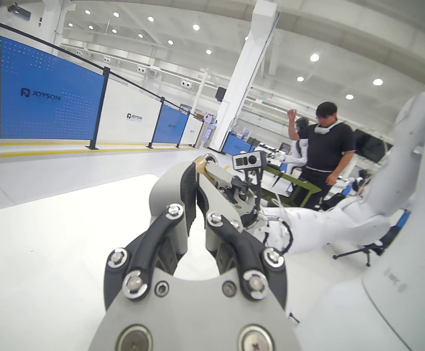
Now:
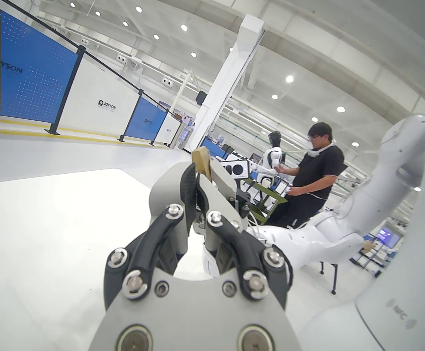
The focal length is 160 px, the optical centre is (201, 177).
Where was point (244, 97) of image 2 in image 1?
[266, 85]
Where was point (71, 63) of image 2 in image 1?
[100, 85]
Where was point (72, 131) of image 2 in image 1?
[108, 144]
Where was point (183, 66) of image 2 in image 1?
[200, 66]
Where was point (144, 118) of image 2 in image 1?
[168, 123]
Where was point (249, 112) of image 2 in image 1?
[273, 100]
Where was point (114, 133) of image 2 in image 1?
[143, 141]
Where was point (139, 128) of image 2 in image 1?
[165, 134]
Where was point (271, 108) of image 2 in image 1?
[297, 92]
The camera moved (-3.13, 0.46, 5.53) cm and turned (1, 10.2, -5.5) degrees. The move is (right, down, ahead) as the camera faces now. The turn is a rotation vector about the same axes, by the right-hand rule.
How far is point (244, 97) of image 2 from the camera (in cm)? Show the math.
Match in image 1: (266, 85)
Lens distortion: small
With the camera's turn undone = (266, 85) rotated by (-1, -10.2, 5.5) degrees = (242, 99)
Disparity in x = 242 - 244 = -2 px, too small to triangulate
Estimated depth ≈ 589.2 cm
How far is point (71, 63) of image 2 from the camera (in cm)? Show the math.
Match in image 1: (100, 85)
Lens distortion: too large to triangulate
Estimated depth ≈ 176.3 cm
